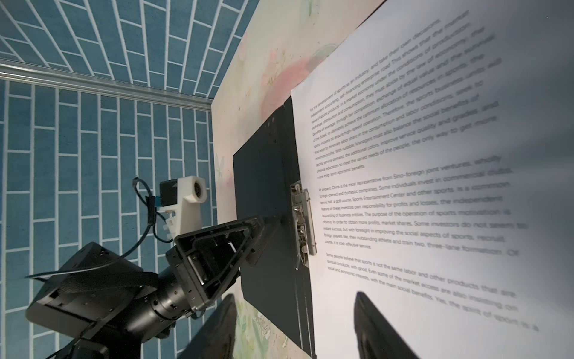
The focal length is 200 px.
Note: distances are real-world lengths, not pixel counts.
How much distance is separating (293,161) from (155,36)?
441 millimetres

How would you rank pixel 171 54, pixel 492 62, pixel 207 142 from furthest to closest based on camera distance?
pixel 207 142 > pixel 171 54 > pixel 492 62

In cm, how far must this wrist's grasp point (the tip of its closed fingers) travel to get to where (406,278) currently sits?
9.9

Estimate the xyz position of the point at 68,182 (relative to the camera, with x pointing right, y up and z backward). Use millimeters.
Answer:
(-572, 12, -514)

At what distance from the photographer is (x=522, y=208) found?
9.9 centimetres

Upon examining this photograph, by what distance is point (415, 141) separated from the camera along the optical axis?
0.455 ft

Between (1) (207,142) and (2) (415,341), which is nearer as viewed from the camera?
(2) (415,341)

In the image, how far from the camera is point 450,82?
122 mm

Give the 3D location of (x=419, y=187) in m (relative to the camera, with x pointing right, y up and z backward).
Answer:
(0.087, 0.000, -0.137)

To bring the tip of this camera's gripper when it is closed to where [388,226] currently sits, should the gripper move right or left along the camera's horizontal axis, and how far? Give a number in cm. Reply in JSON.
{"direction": "right", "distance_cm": 7.6}

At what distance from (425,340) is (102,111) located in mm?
811

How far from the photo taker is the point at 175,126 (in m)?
0.662

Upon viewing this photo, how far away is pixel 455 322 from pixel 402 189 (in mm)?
82

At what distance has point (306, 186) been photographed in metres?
0.241

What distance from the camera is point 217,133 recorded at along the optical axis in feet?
2.020

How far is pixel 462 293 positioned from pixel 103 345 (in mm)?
300

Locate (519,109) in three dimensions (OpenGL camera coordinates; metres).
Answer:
(0.113, 0.036, -0.099)

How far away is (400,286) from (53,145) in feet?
2.584

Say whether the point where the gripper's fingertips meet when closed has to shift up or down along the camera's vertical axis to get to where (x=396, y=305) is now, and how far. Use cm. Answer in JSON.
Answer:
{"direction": "down", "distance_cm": 3.3}

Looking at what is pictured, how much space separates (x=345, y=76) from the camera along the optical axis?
187mm

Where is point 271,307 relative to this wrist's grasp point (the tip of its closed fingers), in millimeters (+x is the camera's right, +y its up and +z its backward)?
(-32, -134, -234)

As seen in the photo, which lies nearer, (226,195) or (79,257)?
(79,257)

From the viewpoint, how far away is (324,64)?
0.209 metres

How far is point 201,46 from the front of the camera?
47.5 cm

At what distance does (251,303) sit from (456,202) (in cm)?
40.0

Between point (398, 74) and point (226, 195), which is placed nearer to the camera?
point (398, 74)

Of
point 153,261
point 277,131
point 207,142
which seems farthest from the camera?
point 207,142
